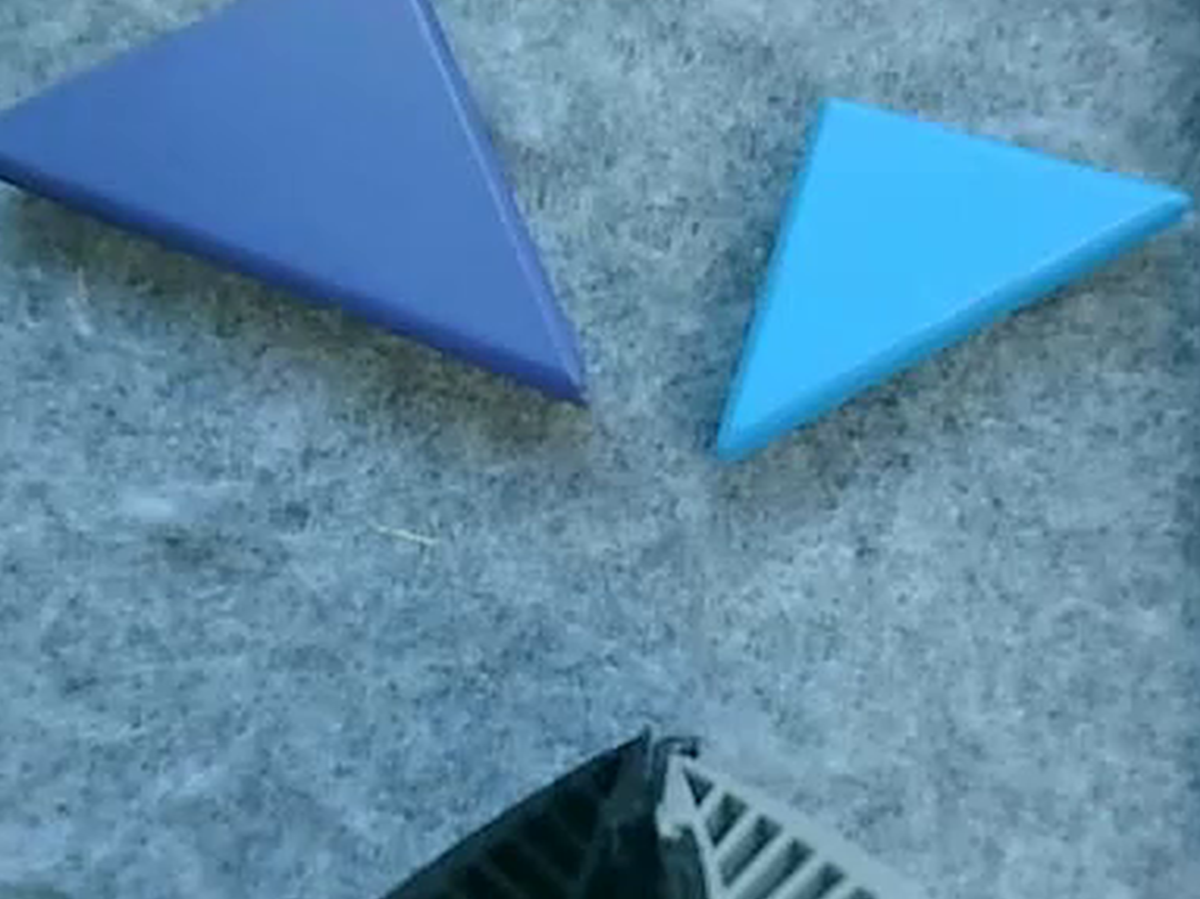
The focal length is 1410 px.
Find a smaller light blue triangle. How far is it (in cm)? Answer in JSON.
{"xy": [922, 230], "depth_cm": 12.6}
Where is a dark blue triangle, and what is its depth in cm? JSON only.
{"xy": [296, 136], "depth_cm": 13.0}
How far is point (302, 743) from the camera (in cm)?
13.6
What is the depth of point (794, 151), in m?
0.136
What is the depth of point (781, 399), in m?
0.126
